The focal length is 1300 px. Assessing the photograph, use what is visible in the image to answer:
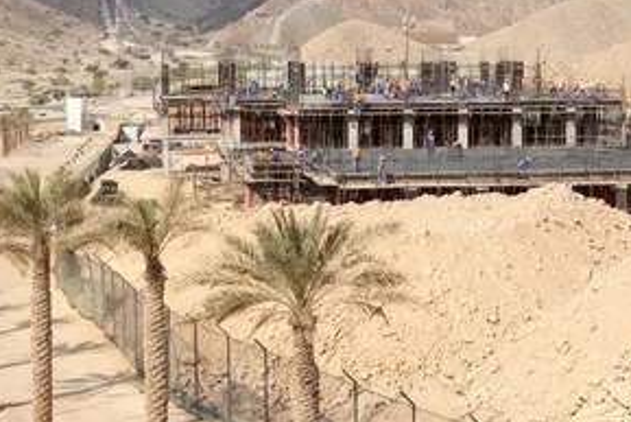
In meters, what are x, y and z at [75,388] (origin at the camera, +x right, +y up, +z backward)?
(-5.70, -4.20, -31.88)

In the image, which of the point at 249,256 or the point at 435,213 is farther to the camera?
the point at 435,213

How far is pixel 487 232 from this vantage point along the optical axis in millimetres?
35054

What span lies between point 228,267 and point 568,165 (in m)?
31.9

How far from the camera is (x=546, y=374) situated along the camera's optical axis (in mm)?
26619

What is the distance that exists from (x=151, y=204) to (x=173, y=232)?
0.70 m

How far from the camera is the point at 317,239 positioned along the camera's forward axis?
20280mm

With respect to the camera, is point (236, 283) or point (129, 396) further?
point (129, 396)

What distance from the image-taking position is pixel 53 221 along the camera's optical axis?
26889 millimetres

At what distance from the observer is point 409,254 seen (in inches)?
1342

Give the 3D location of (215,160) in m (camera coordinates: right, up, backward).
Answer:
(-6.06, 3.06, -79.56)

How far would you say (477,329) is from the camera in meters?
32.1

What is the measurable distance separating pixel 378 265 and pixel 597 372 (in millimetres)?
5028

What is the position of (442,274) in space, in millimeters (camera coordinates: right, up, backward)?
(3239, -1618, -33331)

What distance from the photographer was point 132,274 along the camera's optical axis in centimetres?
4171

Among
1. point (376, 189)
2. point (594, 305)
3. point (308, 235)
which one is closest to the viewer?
point (308, 235)

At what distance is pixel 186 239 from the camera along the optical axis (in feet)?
133

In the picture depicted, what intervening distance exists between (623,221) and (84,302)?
1646 centimetres

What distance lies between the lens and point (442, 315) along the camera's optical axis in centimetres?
3227

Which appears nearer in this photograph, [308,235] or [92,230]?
[308,235]

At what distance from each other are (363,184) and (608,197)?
9803 millimetres

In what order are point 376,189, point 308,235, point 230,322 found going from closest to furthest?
point 308,235, point 230,322, point 376,189

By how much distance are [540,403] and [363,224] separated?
14.0 m
